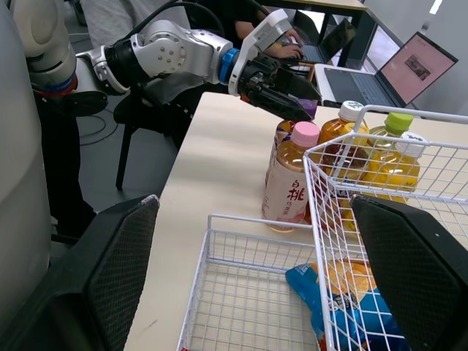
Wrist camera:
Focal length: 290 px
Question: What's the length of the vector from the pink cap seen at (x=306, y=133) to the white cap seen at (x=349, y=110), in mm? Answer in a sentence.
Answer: A straight line from the pink cap seen at (x=306, y=133) to the white cap seen at (x=349, y=110) would be 98 millimeters long.

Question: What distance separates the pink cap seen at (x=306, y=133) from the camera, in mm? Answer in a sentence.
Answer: The pink cap seen at (x=306, y=133) sits 333 millimeters from the camera.

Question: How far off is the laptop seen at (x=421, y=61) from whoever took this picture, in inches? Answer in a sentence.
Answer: The estimated depth of the laptop seen at (x=421, y=61) from the camera is 45.3 inches.

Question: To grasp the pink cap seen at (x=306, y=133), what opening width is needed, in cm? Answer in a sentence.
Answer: To grasp the pink cap seen at (x=306, y=133), the gripper must open about 3.1 centimeters.

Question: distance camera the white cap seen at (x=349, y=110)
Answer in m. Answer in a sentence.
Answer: The z-distance from the camera to the white cap seen at (x=349, y=110) is 0.385 meters.

